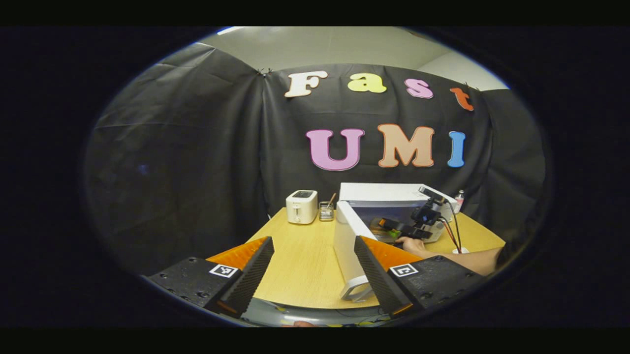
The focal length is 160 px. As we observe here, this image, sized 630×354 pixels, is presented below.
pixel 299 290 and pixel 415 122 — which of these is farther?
pixel 415 122

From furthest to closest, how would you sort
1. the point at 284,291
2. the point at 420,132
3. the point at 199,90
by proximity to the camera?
the point at 420,132 > the point at 199,90 > the point at 284,291

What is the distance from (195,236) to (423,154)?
4.184 feet

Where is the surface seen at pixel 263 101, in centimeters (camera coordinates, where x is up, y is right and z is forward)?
(57.7, -33.8, 84.8)

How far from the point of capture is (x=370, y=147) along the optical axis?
32.51 inches

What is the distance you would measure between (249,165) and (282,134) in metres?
0.282

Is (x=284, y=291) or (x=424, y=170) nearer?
(x=284, y=291)

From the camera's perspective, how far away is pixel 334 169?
876 millimetres

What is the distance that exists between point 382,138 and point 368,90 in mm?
356

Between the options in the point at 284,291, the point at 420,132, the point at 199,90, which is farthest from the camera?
the point at 420,132

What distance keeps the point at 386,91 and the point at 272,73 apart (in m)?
0.743

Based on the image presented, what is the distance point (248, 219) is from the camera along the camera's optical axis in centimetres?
83.6

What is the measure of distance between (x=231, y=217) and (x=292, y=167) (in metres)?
0.472

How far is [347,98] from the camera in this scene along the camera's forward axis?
2.560 ft

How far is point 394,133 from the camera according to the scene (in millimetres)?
780

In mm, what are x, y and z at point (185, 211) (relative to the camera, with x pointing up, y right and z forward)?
(-151, -546, 478)

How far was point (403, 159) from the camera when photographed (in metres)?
0.797

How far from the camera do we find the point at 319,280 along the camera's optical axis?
367 mm

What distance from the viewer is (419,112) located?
2.316 feet

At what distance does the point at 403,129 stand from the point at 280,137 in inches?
28.63

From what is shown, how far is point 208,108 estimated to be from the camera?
0.543 meters

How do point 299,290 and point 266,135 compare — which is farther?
point 266,135

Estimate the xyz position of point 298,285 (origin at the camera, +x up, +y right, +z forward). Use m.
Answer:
(-0.334, -0.049, 0.340)
